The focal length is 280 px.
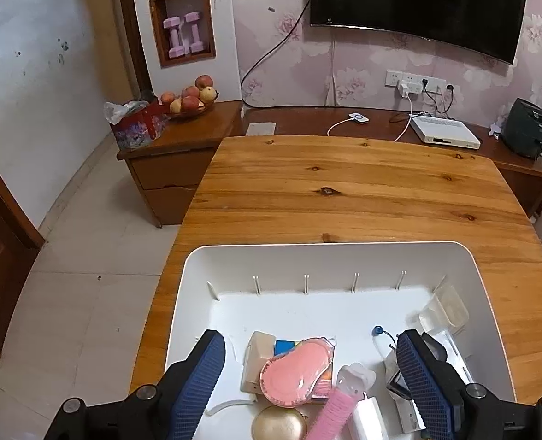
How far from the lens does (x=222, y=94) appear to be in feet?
4.246

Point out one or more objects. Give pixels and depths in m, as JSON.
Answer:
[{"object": "wooden table", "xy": [353, 191], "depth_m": 0.471}, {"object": "white charger block", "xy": [369, 426], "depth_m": 0.186}, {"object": "fruit bowl", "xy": [188, 99], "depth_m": 1.104}, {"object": "pink ribbed tube", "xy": [328, 424], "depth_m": 0.187}, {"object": "pink oval case", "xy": [296, 373], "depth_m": 0.209}, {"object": "white set-top box", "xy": [443, 131], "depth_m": 1.120}]

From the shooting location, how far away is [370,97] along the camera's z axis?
1333mm

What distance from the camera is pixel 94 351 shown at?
37.92 inches

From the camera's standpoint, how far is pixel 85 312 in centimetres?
110.6

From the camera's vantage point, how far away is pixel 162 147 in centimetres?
105.6

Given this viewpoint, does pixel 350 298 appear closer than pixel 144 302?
Yes

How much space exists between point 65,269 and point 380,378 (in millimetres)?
1701

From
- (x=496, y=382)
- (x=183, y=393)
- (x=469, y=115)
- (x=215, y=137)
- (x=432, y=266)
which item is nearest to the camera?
(x=183, y=393)

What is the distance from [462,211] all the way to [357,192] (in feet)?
0.650

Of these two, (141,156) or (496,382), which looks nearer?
(496,382)

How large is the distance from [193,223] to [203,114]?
0.915 m

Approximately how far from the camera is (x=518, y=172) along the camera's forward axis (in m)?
1.043

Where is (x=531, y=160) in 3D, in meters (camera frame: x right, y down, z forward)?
(1.419, -0.410, 1.060)

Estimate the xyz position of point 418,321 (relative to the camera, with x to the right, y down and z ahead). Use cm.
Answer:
(17.8, 12.1, 29.3)

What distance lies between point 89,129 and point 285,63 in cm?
178.2

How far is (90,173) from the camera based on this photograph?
2011 mm

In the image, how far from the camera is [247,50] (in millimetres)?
1223
